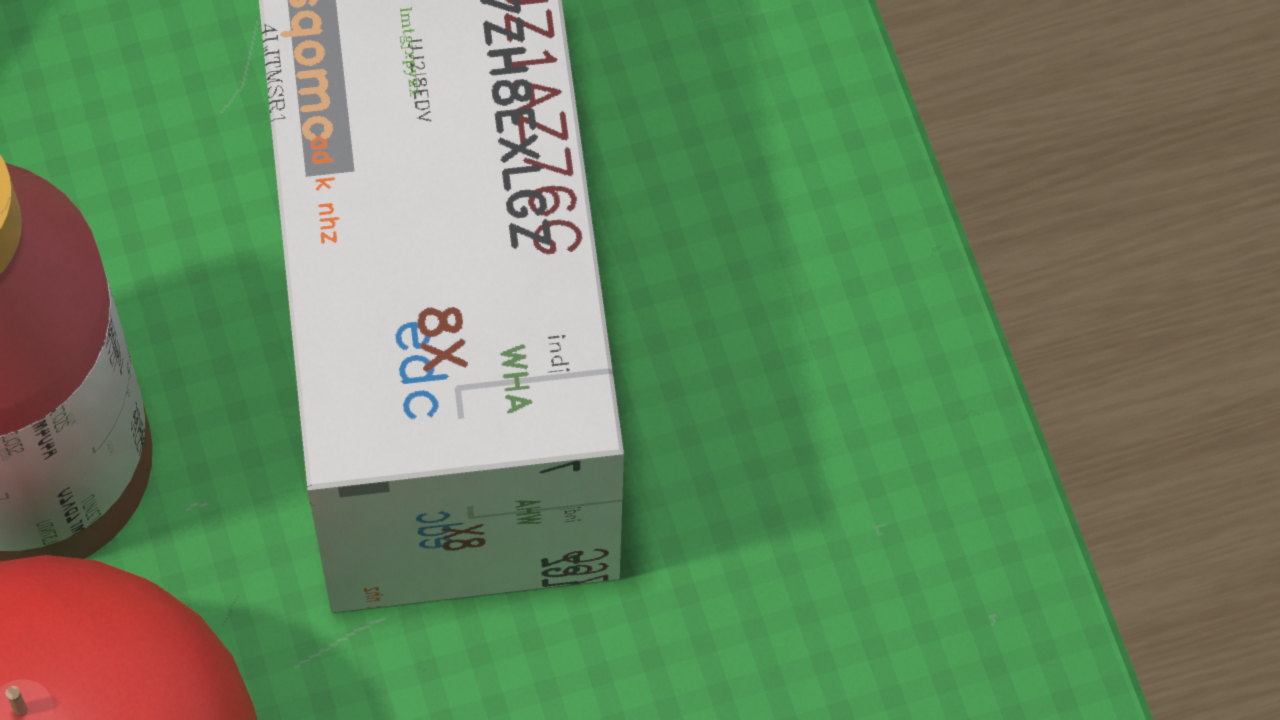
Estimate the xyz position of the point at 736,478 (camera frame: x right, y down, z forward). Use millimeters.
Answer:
(20, 25, 742)

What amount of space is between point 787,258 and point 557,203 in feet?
0.292

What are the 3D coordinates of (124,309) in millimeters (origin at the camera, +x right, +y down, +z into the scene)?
(-109, -11, 755)

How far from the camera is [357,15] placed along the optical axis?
70.3 centimetres

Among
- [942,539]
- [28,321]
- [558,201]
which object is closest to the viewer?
[28,321]

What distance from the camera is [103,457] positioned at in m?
0.701

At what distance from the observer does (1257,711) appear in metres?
1.646

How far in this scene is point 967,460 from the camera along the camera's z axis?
74.5 cm

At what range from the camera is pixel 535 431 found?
2.194 feet

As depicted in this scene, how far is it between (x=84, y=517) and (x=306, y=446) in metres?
0.070

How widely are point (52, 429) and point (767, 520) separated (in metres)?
0.154

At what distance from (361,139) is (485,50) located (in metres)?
0.031

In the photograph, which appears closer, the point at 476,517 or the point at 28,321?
the point at 28,321

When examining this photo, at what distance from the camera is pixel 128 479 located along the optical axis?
0.722 metres

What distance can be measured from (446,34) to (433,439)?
86 mm

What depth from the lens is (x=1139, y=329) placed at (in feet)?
5.646

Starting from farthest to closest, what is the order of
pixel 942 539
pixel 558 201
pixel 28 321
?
pixel 942 539 > pixel 558 201 > pixel 28 321

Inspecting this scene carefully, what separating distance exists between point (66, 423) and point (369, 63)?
3.66 inches

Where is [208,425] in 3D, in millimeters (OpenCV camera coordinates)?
(-90, 14, 745)

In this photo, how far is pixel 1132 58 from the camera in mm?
1779

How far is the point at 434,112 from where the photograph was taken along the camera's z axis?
69.5 centimetres

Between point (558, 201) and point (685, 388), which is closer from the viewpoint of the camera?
point (558, 201)

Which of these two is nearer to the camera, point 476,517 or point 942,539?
point 476,517
